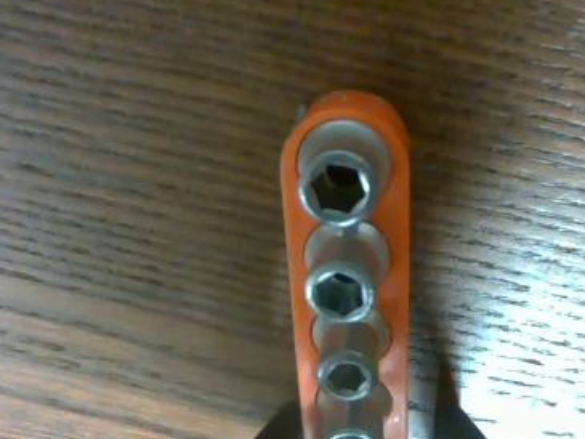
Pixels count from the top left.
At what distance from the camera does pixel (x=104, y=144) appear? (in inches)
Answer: 3.2
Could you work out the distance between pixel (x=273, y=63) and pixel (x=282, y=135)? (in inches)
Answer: 0.4
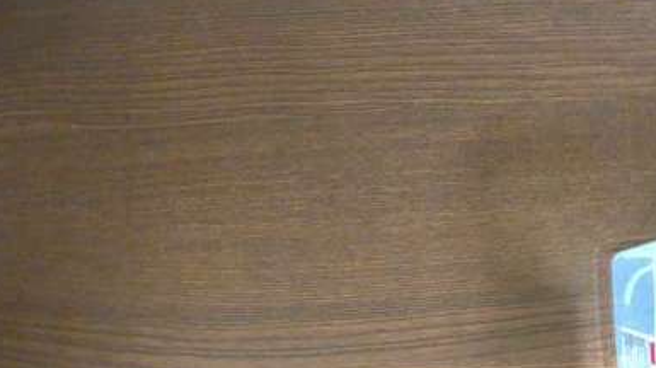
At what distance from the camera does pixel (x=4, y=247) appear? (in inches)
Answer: 16.2
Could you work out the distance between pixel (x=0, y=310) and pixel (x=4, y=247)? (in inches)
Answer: 1.7
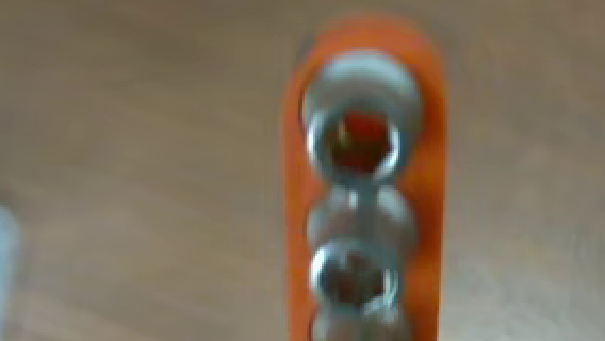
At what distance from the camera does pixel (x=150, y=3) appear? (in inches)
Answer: 9.1
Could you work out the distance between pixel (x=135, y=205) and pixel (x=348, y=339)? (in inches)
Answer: 7.0
